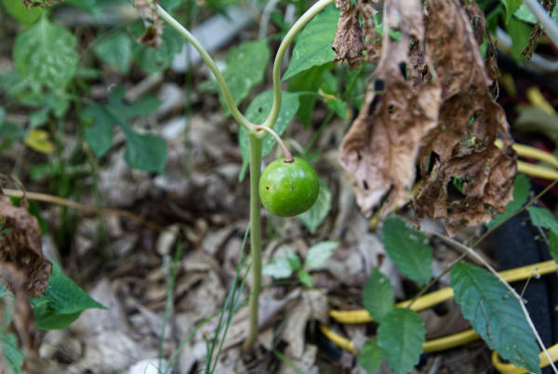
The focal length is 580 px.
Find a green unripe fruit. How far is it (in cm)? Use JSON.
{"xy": [288, 187], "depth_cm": 39.1}
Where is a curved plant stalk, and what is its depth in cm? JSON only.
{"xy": [211, 67], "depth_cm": 39.3}
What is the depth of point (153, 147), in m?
0.687
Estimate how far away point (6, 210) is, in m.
0.383
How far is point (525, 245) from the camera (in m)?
0.534
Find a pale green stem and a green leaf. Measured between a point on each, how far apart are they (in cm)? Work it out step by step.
Pale green stem: pixel (254, 238), depth ≈ 46.7 cm
Green leaf: pixel (260, 116), depth ≈ 50.3 cm
Gap in the image plane ≈ 10.3 cm
Depth gap = 50.3 - 46.7 = 3.6 cm
Distance = √(gap in the image plane² + depth gap²) = √(10.3² + 3.6²) = 10.9 cm
